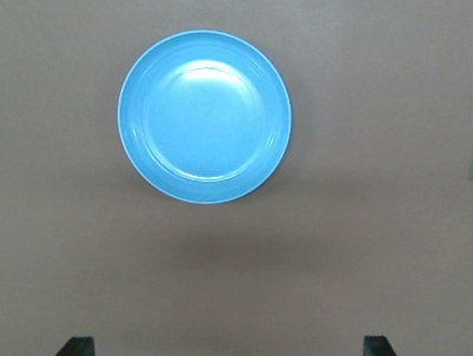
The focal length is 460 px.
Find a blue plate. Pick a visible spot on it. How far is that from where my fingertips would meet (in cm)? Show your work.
Where the fingertips would meet: pixel (230, 346), depth: about 16.4 cm
Blue plate: pixel (204, 112), depth: about 53.2 cm
Forward = object depth - fingertip depth = 53.2 - 16.4 = 36.8 cm
Right of the fingertips: about -5.4 cm
Down from the fingertips: about -13.3 cm
Straight-line distance = sqrt(forward^2 + right^2 + down^2) = sqrt(36.8^2 + (-5.4)^2 + (-13.3)^2) = 39.5 cm
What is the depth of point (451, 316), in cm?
59.3
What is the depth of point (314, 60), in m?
0.531
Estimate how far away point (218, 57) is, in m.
0.520
